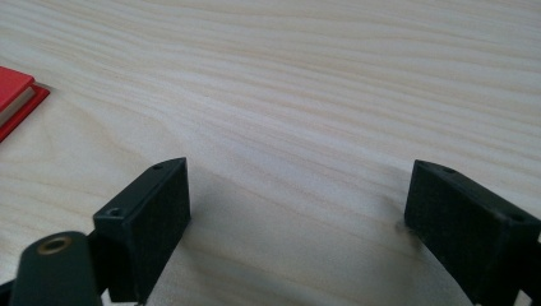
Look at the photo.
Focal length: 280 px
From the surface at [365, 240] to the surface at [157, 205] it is 69 mm.
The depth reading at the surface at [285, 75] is 135 mm.
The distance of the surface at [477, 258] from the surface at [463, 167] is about 59 mm.
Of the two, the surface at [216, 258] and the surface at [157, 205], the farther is the surface at [216, 258].
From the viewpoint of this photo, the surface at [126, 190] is 66 mm away.
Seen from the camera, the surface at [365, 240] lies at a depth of 96 mm.
